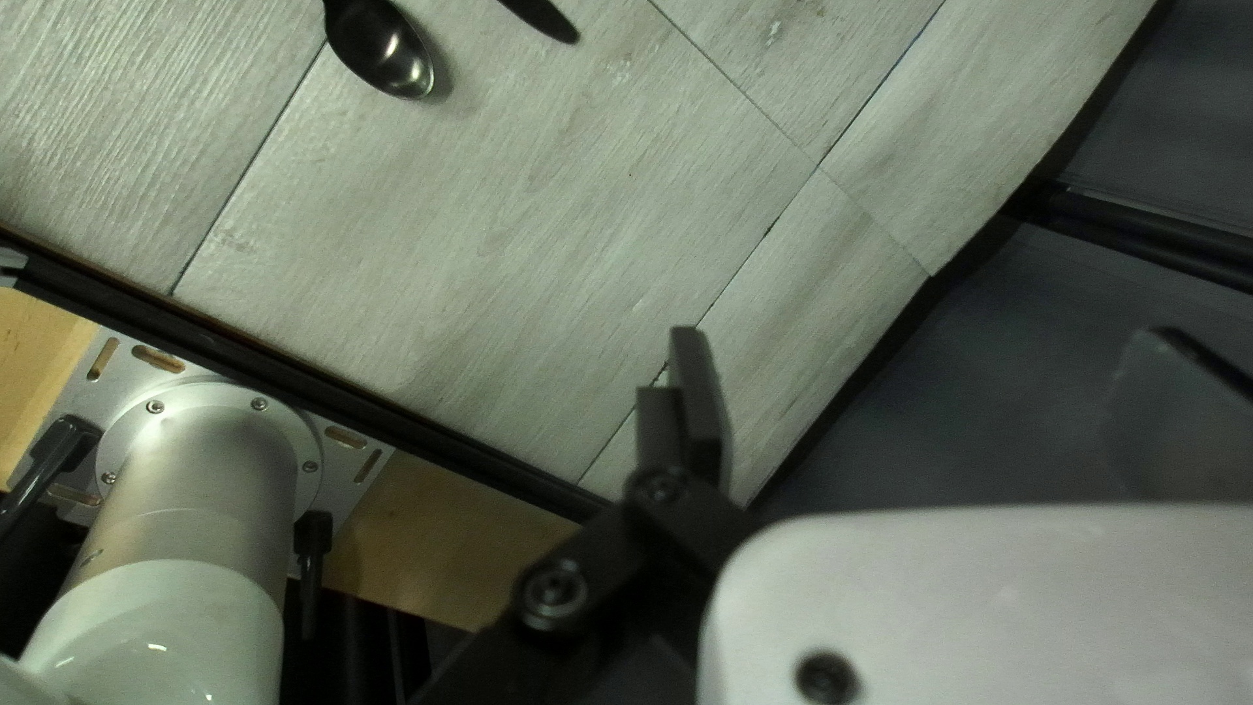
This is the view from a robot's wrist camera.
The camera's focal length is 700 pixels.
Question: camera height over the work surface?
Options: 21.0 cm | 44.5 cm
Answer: 44.5 cm

